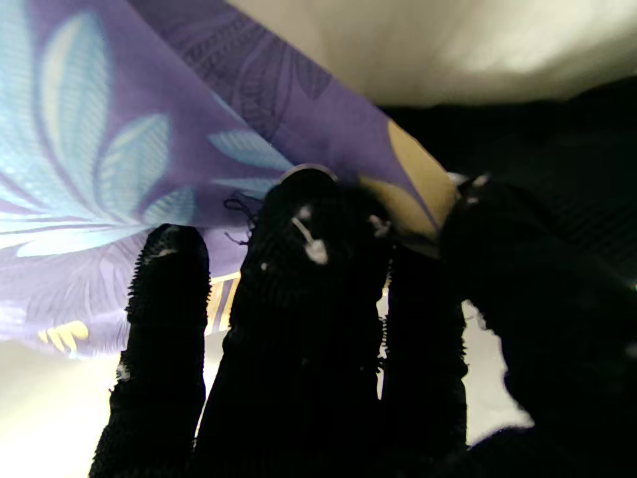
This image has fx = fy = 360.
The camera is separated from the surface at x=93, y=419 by 51.8cm.
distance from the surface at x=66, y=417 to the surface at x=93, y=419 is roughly 3.5cm
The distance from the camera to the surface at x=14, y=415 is 47.8cm.
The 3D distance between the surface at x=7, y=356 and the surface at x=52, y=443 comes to 13.6cm.
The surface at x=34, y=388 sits 49.1cm from the camera.
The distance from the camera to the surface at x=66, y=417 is 50.3cm.
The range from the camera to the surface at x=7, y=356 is 48.8cm.
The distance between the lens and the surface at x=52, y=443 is 49.3cm.
